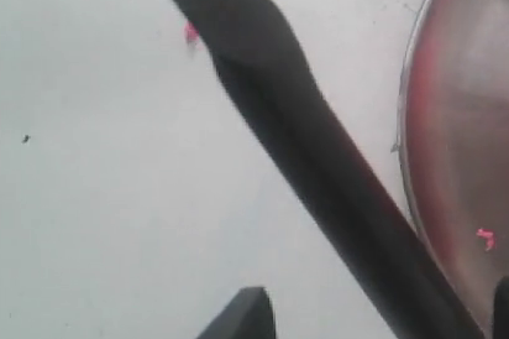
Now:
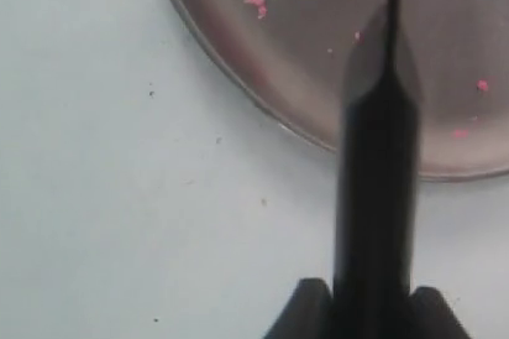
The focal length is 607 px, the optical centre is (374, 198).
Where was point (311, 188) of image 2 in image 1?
out of view
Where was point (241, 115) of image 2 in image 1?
hidden
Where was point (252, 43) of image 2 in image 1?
[478, 269]
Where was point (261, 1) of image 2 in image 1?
[490, 235]
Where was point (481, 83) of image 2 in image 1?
out of view
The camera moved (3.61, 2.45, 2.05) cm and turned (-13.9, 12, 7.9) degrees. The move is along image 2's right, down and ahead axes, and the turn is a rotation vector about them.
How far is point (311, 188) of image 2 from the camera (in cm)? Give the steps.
Same point in image 1: out of view, so can't triangulate
Estimated depth ≈ 25.7 cm
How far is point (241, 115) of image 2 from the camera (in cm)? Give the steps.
Same point in image 1: hidden, so can't triangulate
Estimated depth ≈ 24.8 cm
